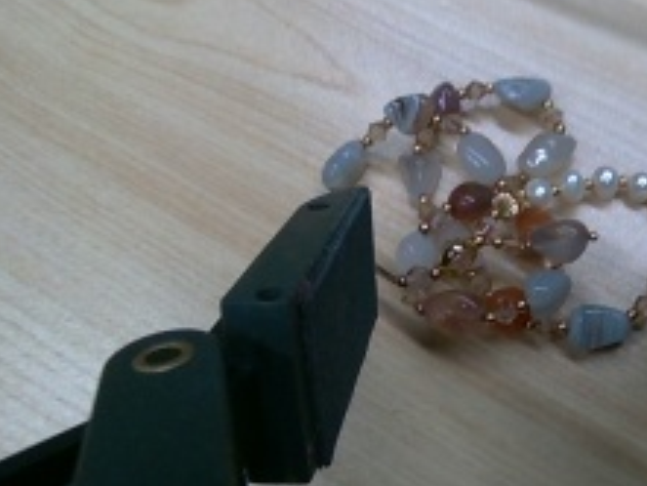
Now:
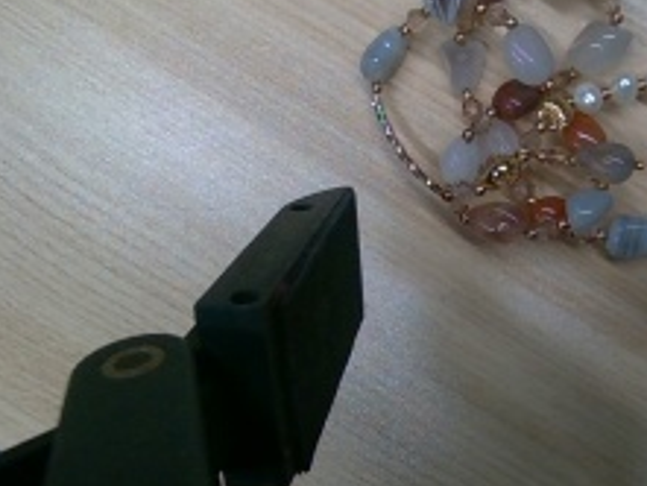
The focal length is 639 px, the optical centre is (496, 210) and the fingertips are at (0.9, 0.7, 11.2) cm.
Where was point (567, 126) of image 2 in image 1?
[520, 215]
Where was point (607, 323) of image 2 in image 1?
[575, 430]
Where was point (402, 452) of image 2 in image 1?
out of view
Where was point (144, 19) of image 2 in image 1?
[118, 146]
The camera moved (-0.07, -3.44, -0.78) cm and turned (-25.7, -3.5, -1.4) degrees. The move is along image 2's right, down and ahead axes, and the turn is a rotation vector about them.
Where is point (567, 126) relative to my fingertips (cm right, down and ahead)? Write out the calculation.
Same point in image 1: (520, 215)
Lens distortion: small
With the camera's turn undone = (520, 215) rotated by (25.7, 3.5, 1.4) degrees = (568, -91)
Disparity in y = -91 - 126 = -217 px
Pixels from centre = -91 - 210 = -301 px
Depth = (focal length × move down - pixels from centre × move ahead) / disparity = (639 × (-3.44) - (-301) × (-0.78)) / (-217) = (-2198.16 - 234.78) / (-217) = -2432.94 / (-217) = 11.2 cm
Right of the camera = (x - centre x) × depth / focal length = (567 - 496) × 11.2 / 639 = 1.2 cm
Down from the camera = (y - centre y) × depth / focal length = (126 - 210) × 11.2 / 639 = -1.5 cm
From the fingertips = (right, down, depth) - fingertips = (1.2, -1.5, 11.2) - (0.9, 0.7, 11.2) = (0.3, -2.2, 0.0) cm
Between the fingers? no
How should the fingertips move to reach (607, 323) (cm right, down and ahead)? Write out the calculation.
Same point in image 1: (575, 430)
Lens distortion: small
With the camera's turn undone = (575, 430) rotated by (25.7, 3.5, 1.4) degrees = (609, 138)
Disparity in y = 138 - 323 = -185 px
Pixels from centre = 138 - 210 = -72 px
Depth = (focal length × move down - pixels from centre × move ahead) / disparity = (639 × (-3.44) - (-72) × (-0.78)) / (-185) = (-2198.16 - 56.16) / (-185) = -2254.32 / (-185) = 12.2 cm
Right of the camera = (x - centre x) × depth / focal length = (607 - 496) × 12.2 / 639 = 2.1 cm
Down from the camera = (y - centre y) × depth / focal length = (323 - 210) × 12.2 / 639 = 2.2 cm
From the fingertips = (right, down, depth) - fingertips = (2.1, 2.2, 12.2) - (0.9, 0.7, 11.2) = (1.2, 1.5, 1.0) cm
Between the fingers? maybe
